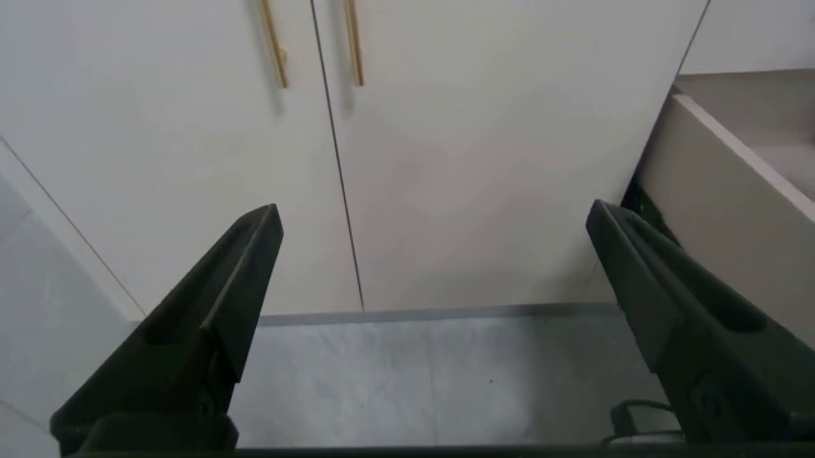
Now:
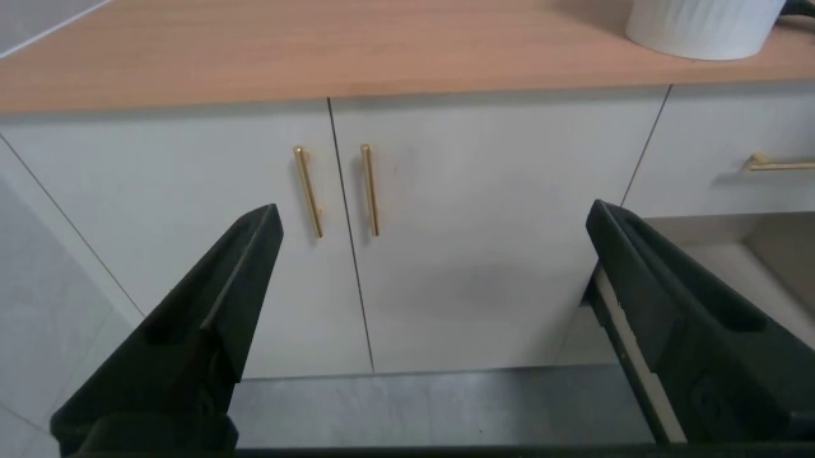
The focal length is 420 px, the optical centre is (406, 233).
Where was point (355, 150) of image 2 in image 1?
out of view
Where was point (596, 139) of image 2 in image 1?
out of view
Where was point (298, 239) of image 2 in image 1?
[260, 101]
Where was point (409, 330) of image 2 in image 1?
[405, 249]
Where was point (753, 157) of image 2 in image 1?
out of view
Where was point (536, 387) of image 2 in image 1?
[555, 333]
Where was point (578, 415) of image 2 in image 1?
[606, 363]
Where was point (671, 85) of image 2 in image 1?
out of view
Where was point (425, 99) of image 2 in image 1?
out of view
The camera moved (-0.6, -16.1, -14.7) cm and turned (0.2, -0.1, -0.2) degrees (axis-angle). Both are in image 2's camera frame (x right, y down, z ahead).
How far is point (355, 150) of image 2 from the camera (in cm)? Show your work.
In image 1: out of view, so can't triangulate
Depth ≈ 52.0 cm
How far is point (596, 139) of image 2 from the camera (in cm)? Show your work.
In image 1: out of view, so can't triangulate
Depth ≈ 53.1 cm
